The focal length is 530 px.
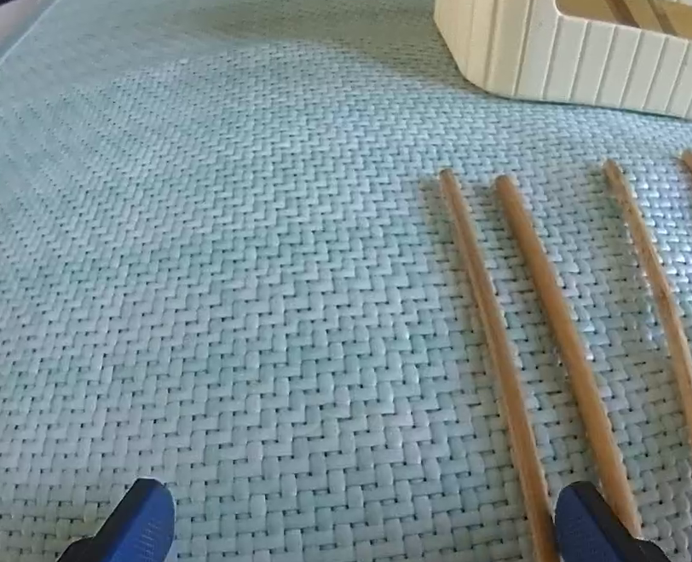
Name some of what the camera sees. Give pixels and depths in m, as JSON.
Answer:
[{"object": "light green woven mat", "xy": [195, 291], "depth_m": 0.165}, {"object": "cream utensil holder", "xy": [595, 2], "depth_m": 0.196}]

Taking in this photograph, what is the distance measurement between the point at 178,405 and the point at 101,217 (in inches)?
3.77

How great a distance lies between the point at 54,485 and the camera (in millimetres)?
121

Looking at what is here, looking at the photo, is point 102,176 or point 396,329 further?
point 102,176

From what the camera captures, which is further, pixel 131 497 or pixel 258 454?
pixel 258 454

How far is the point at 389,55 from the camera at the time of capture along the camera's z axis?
0.27 meters

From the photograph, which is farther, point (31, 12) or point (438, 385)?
point (31, 12)

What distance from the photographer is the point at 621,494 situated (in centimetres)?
11.2

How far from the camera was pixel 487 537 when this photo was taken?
110 mm

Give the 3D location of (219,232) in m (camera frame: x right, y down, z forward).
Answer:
(-0.044, -0.018, 0.182)

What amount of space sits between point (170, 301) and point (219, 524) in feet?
0.24

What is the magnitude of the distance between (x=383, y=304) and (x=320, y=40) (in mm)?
197

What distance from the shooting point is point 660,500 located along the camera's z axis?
0.366 feet

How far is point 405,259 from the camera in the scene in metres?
0.17

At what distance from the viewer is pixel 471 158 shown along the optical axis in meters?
0.21

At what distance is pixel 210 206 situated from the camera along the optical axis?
0.19m

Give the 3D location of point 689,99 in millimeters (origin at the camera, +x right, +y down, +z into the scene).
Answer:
(182, -104, 228)

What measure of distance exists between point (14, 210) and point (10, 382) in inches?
3.75
